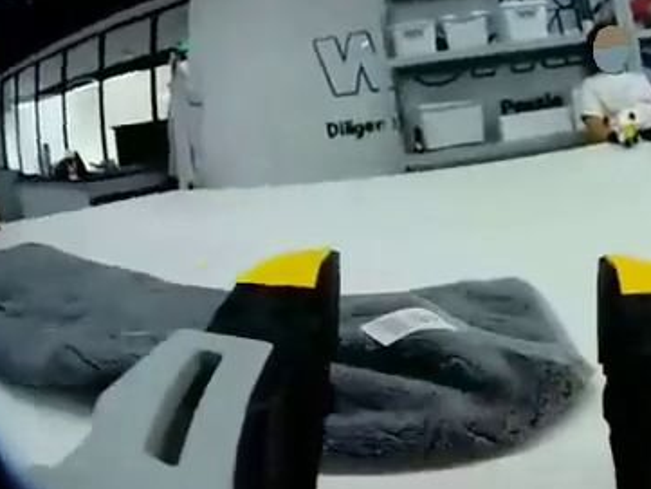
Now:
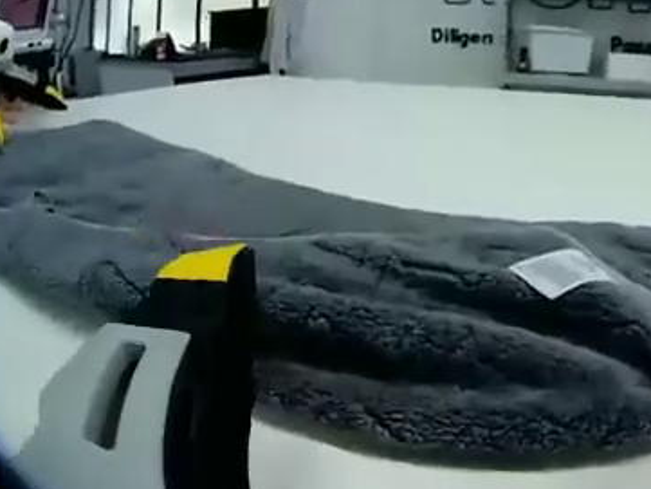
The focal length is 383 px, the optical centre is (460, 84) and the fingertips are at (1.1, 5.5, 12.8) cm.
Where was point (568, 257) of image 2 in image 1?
[407, 313]
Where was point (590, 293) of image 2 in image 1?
[416, 338]
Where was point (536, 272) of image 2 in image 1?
[381, 328]
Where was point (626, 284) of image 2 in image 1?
[463, 328]
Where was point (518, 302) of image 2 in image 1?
[366, 351]
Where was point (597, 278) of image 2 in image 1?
[427, 327]
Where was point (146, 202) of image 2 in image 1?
[86, 312]
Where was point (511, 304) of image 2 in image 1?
[360, 353]
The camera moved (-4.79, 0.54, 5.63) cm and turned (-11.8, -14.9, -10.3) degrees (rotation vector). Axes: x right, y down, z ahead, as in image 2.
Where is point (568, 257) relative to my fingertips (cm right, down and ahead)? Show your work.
Match in image 1: (407, 313)
Lens distortion: too large to triangulate
Depth by eye: about 16.3 cm
Right of the camera: about 5.2 cm
Down from the camera: about 8.2 cm
Offset = (right, down, depth) - fingertips = (5.2, 8.2, 16.3) - (1.1, 5.5, 12.8) = (4.1, 2.7, 3.5) cm
Between the fingers? no
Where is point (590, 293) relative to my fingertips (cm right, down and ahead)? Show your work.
Match in image 1: (416, 338)
Lens distortion: too large to triangulate
Depth by eye: about 13.3 cm
Right of the camera: about 5.3 cm
Down from the camera: about 8.5 cm
Offset = (right, down, depth) - fingertips = (5.3, 8.5, 13.3) - (1.1, 5.5, 12.8) = (4.2, 3.0, 0.5) cm
Between the fingers? no
